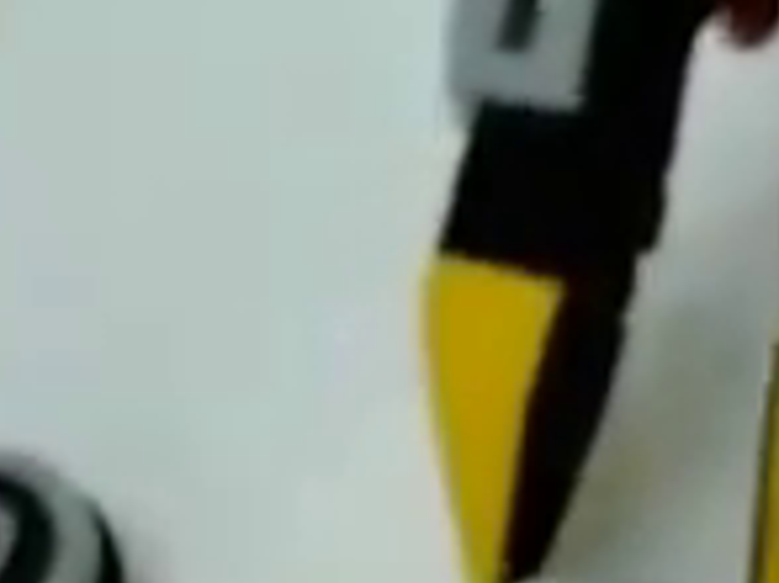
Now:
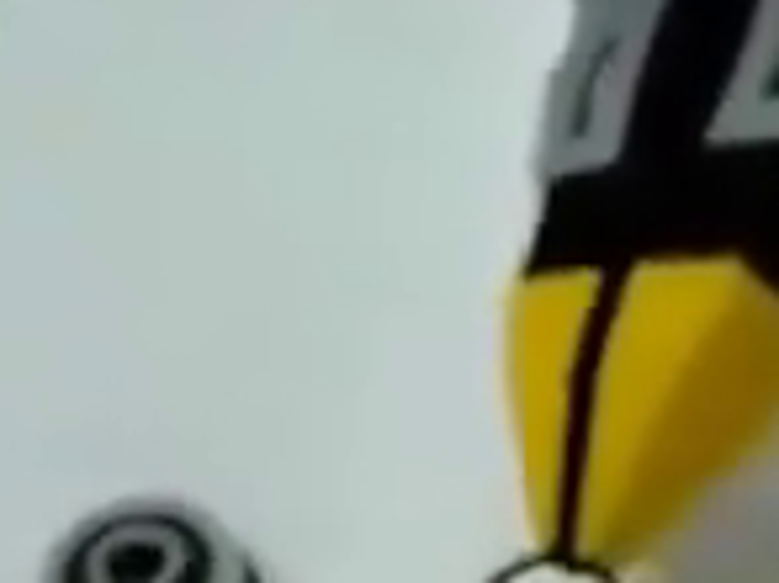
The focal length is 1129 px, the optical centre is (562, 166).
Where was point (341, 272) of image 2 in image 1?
[246, 156]
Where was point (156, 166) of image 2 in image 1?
[39, 48]
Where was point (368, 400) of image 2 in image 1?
[274, 312]
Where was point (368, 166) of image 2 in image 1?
[283, 30]
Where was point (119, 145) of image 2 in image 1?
[1, 28]
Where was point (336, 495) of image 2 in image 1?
[232, 438]
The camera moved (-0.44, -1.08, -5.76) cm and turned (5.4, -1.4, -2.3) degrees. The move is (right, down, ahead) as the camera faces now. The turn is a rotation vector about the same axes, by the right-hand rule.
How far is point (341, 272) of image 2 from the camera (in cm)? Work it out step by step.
Match in image 1: (246, 156)
Lens distortion: too large to triangulate
Depth: about 30.2 cm
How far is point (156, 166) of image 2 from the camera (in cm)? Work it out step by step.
Match in image 1: (39, 48)
Lens distortion: too large to triangulate
Depth: about 34.8 cm
